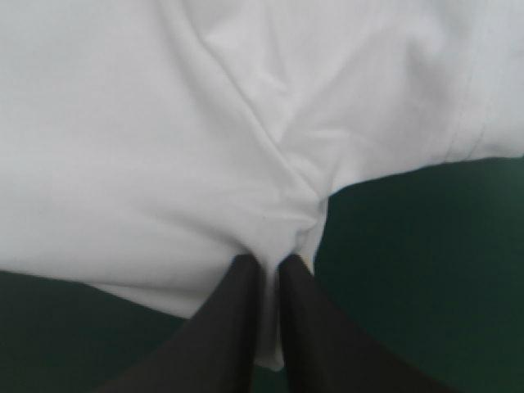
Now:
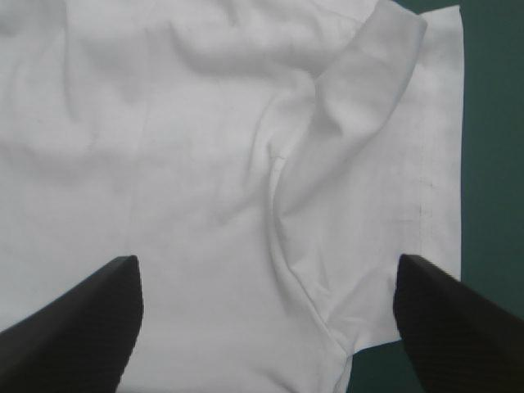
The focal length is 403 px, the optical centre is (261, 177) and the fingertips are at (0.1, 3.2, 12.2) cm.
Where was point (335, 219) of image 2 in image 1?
out of view
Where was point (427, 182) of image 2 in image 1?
out of view
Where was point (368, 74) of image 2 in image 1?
out of view
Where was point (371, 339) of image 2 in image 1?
[363, 171]
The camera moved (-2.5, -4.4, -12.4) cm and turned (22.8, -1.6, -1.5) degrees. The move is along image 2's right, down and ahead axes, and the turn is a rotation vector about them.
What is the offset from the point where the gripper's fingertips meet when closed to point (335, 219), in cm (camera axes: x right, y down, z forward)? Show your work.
Match in image 1: out of view, so can't triangulate
Estimated depth ≈ 25.0 cm
Right of the camera = (x − centre x) × depth ÷ focal length = (335 − 261) × 25.0 ÷ 403 = 4.6 cm
Down from the camera = (y − centre y) × depth ÷ focal length = (219 − 177) × 25.0 ÷ 403 = 2.6 cm
From the fingertips = (right, down, depth) − fingertips = (4.6, 2.6, 25.0) − (0.1, 3.2, 12.2) = (4.5, -0.6, 12.8) cm
Would closing now pinch that exact spot? no
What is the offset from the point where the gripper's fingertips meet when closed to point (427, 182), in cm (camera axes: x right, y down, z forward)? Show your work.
Match in image 1: out of view, so can't triangulate
Estimated depth ≈ 23.9 cm
Right of the camera = (x − centre x) × depth ÷ focal length = (427 − 261) × 23.9 ÷ 403 = 9.8 cm
Down from the camera = (y − centre y) × depth ÷ focal length = (182 − 177) × 23.9 ÷ 403 = 0.3 cm
From the fingertips = (right, down, depth) − fingertips = (9.8, 0.3, 23.9) − (0.1, 3.2, 12.2) = (9.7, -2.9, 11.7) cm
Would closing now pinch that exact spot? no
